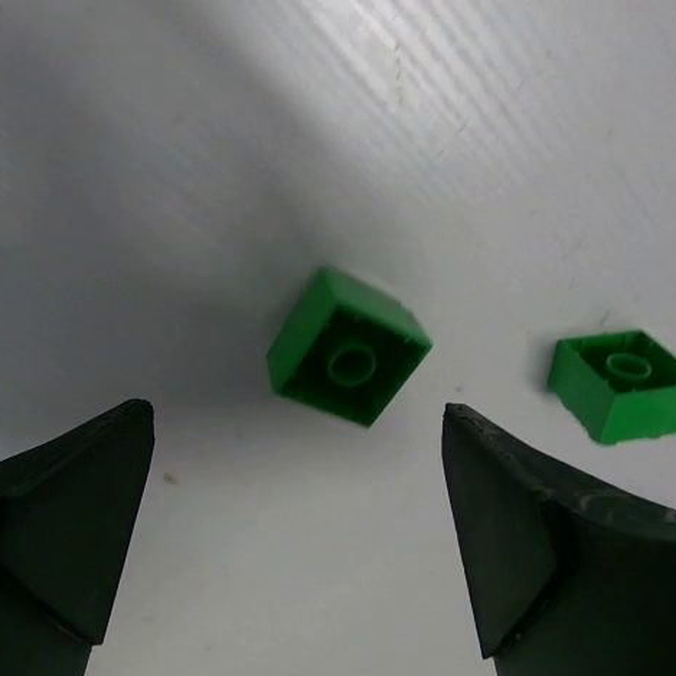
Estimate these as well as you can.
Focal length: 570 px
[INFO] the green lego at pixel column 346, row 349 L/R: right
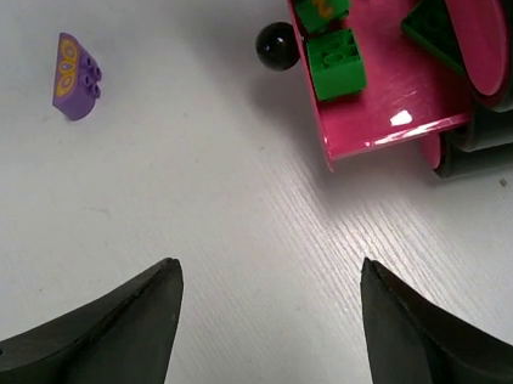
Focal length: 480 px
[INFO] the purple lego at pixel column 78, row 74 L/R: left
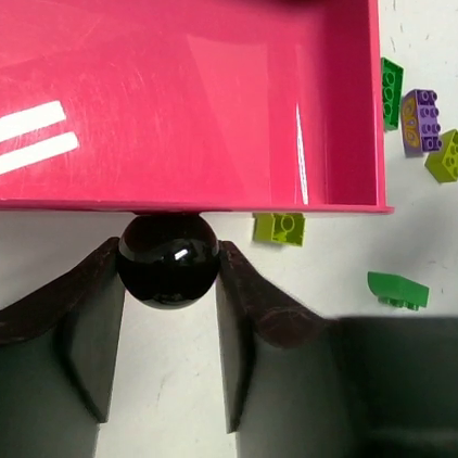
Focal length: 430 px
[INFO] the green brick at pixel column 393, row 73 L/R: right
